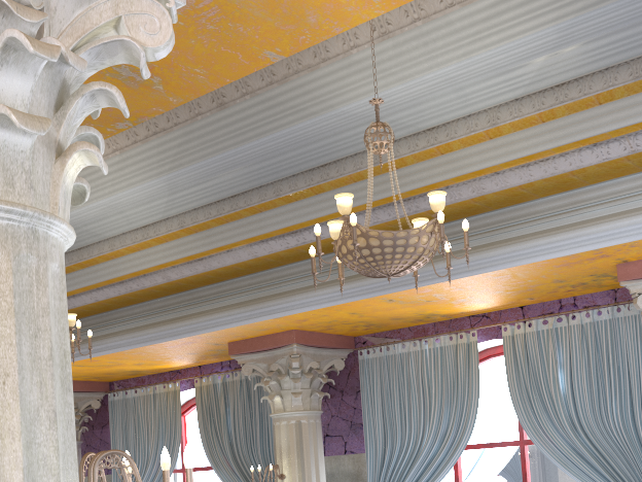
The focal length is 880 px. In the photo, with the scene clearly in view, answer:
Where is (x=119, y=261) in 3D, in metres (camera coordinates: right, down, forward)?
(-2.12, 0.24, 9.71)

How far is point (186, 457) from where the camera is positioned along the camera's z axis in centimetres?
261

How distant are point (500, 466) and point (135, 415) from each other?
19.0 ft

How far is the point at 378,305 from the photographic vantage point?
28.3 feet

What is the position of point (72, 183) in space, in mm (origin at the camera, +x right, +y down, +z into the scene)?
(-670, -142, 2534)

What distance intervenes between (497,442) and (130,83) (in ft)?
23.0

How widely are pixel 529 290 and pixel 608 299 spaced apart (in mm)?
860

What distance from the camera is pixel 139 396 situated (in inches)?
505

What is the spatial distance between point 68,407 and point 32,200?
526mm

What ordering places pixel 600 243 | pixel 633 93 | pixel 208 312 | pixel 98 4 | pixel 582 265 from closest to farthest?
pixel 98 4 → pixel 633 93 → pixel 600 243 → pixel 582 265 → pixel 208 312

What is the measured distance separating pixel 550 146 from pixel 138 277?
16.2 feet

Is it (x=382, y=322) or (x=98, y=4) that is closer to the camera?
(x=98, y=4)

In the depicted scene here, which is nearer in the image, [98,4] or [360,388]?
[98,4]

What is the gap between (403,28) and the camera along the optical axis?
6.58 m

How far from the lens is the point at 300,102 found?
7.31 m

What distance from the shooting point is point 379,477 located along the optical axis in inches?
387

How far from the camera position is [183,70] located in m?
3.62

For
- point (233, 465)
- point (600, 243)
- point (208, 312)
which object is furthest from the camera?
point (233, 465)

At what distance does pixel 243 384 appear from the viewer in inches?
452

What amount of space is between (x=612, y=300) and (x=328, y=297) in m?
2.78

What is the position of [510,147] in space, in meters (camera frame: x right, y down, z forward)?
(1.42, -0.68, 6.76)

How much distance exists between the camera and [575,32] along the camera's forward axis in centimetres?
609
